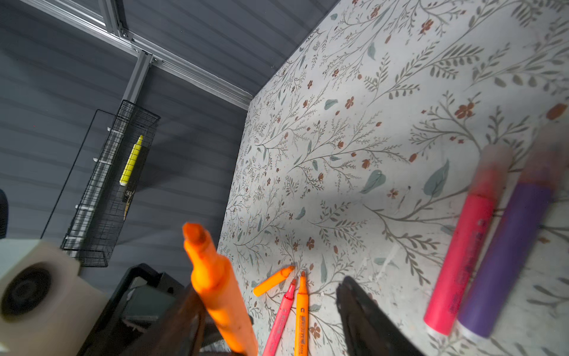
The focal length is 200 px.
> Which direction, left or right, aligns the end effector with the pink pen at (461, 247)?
right
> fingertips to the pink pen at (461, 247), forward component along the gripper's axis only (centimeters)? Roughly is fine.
4 centimeters
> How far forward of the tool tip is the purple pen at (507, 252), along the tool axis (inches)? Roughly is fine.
1 inch
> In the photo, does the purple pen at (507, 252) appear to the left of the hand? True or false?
false
